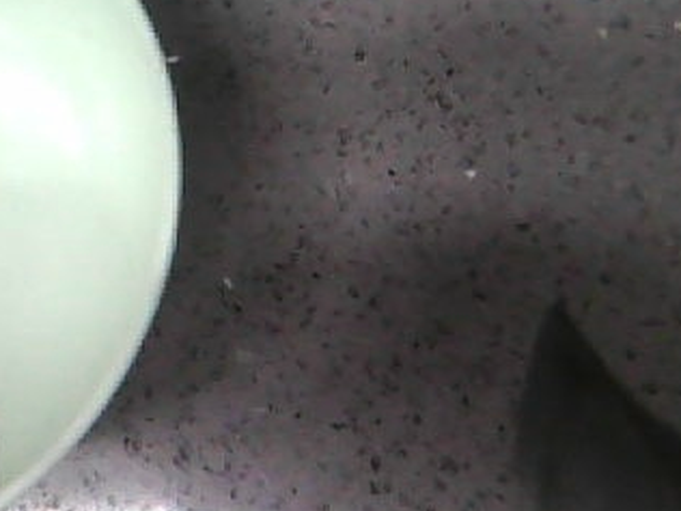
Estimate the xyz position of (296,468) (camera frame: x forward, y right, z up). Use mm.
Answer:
(235, -10, -46)

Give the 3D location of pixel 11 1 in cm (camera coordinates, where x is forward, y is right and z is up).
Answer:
(22.2, -7.1, 5.5)

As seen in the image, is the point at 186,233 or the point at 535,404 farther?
the point at 186,233

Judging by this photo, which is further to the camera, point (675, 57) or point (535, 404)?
point (675, 57)

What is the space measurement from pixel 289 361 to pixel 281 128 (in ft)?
0.172

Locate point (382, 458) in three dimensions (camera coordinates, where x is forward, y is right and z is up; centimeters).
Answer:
(23.5, 0.9, -4.3)

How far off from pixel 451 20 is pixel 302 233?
6.0 cm

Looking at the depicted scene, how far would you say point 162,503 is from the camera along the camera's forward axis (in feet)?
0.767

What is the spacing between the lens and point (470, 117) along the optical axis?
0.794ft

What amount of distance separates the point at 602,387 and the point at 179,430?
0.143 m

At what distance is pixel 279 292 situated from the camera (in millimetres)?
238

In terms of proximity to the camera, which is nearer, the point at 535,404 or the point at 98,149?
the point at 535,404

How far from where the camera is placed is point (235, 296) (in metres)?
0.238

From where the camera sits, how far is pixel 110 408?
0.774 feet

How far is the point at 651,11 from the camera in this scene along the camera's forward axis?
245mm

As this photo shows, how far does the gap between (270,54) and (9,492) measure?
11.5 cm

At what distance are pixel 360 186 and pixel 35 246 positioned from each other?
2.96 inches

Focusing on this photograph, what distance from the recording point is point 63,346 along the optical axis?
224mm

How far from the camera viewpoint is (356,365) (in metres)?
0.237

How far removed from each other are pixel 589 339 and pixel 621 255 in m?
0.020

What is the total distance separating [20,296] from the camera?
0.236 metres
